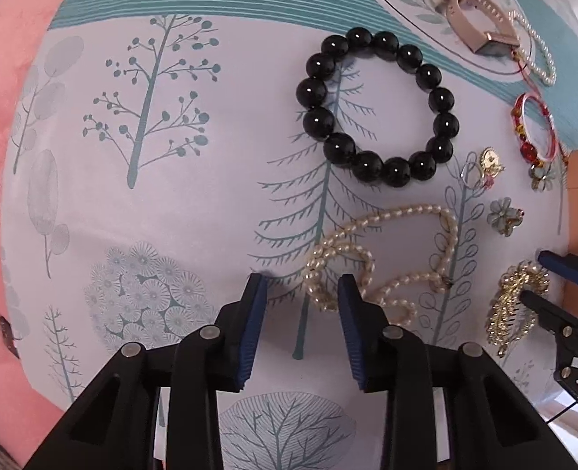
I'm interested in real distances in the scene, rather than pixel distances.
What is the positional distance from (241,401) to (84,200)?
148 mm

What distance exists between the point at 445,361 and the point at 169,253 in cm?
12.7

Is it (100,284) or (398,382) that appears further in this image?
(100,284)

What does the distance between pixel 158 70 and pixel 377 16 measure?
0.439 feet

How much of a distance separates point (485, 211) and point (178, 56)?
203mm

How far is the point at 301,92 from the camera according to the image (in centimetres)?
11.2

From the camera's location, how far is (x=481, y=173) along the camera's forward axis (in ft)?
0.431

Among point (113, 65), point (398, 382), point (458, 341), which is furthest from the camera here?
point (458, 341)

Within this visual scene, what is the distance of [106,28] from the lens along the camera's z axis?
0.107 metres

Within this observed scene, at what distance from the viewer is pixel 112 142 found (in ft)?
0.389

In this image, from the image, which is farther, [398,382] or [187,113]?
[187,113]

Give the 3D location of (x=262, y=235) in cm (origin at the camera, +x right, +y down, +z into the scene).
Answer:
(-1.3, 0.0, 12.9)

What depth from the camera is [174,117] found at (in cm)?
12.0

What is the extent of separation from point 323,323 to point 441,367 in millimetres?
77

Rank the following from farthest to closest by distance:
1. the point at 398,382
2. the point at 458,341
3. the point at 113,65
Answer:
the point at 458,341 > the point at 113,65 > the point at 398,382

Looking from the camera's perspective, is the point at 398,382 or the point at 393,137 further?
the point at 393,137

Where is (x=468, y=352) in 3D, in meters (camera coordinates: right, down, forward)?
(0.053, 0.038, 0.063)

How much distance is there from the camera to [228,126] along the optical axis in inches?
4.80

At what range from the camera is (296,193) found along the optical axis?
0.128 m

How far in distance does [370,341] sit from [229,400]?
111 millimetres

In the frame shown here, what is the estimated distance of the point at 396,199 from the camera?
13.1 cm

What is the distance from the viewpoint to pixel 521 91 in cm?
12.8

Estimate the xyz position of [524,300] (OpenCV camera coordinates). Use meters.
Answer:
(0.163, 0.052, 0.132)
